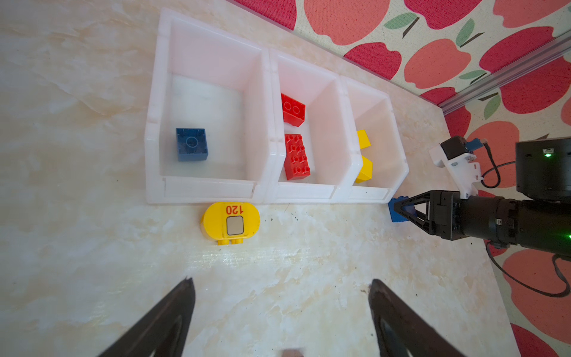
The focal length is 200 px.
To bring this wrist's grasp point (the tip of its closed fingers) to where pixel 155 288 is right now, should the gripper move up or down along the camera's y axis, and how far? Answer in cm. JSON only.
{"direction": "down", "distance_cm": 5.6}

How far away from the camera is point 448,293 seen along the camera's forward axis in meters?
0.41

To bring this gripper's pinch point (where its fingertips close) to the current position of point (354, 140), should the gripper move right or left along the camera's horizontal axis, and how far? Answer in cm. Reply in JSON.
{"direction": "right", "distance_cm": 10.4}

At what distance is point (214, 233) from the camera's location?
210mm

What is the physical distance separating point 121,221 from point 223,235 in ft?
0.34

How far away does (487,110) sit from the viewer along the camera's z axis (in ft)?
2.03

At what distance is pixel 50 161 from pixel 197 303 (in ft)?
0.64

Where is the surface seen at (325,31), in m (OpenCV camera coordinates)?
(0.102, -0.311, 0.465)

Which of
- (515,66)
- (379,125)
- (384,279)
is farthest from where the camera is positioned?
(515,66)

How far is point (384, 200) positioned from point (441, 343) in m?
0.32

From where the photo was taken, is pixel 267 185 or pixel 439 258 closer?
pixel 267 185

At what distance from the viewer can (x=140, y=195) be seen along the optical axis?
217 mm

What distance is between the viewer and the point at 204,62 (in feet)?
0.85

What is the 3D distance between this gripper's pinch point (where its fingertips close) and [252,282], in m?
0.17

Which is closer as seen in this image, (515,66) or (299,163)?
(299,163)

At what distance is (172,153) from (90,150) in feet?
0.25

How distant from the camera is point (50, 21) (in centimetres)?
22.5

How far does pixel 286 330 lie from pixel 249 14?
0.48 m

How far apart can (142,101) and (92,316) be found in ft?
0.70

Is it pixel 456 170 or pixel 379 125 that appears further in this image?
pixel 379 125

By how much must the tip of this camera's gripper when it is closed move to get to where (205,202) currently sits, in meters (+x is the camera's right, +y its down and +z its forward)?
(-0.083, -0.022, 0.123)

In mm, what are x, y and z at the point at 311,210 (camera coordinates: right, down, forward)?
(46, 53, 313)

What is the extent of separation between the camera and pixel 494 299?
480 millimetres

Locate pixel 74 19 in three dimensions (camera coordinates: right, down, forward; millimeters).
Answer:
(-246, -172, 236)

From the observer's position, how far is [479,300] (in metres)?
0.45

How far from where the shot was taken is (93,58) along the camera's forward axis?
0.768ft

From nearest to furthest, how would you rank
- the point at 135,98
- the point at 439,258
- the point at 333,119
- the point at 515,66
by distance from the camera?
the point at 135,98 → the point at 333,119 → the point at 439,258 → the point at 515,66
